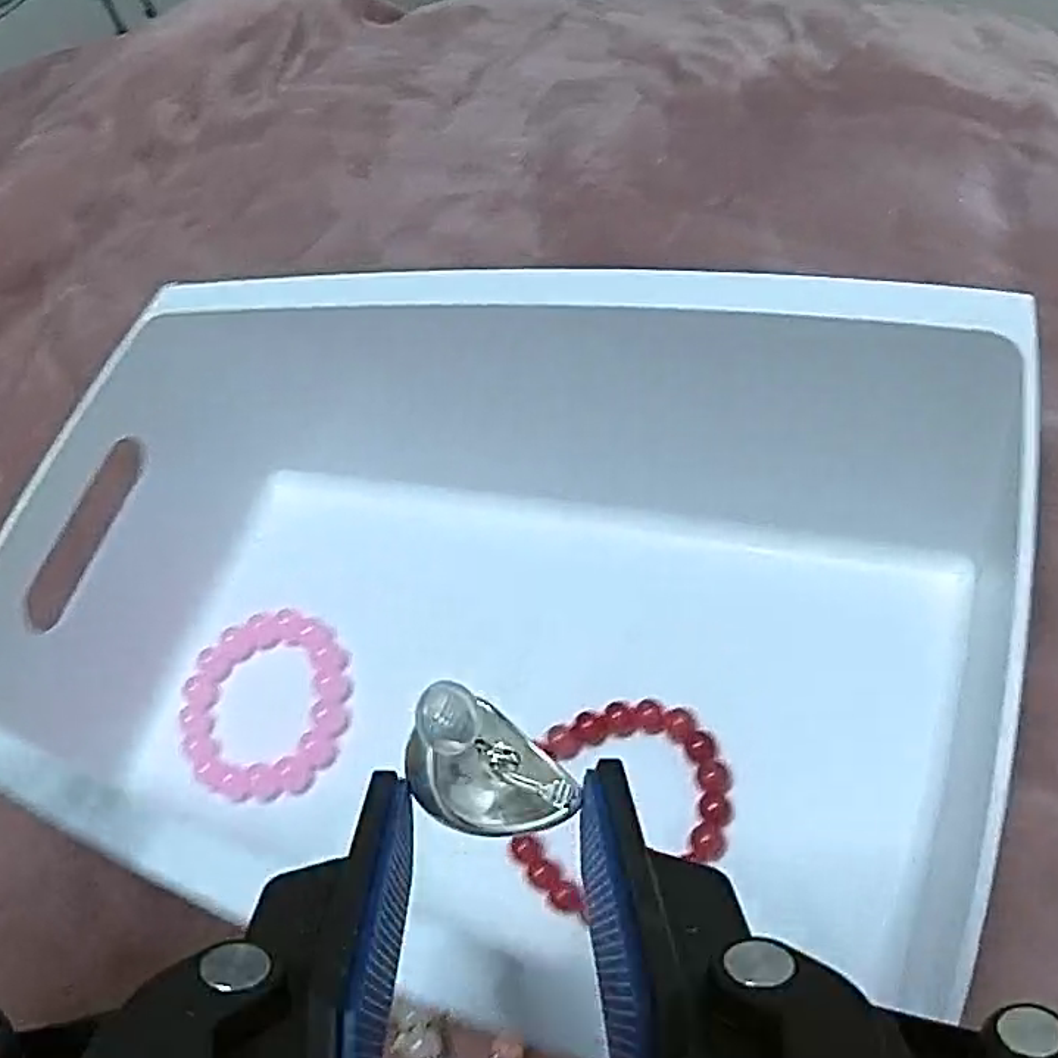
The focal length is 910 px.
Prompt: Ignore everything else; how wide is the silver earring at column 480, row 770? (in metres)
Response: 0.023 meters

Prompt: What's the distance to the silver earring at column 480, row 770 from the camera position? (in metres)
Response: 0.119 meters

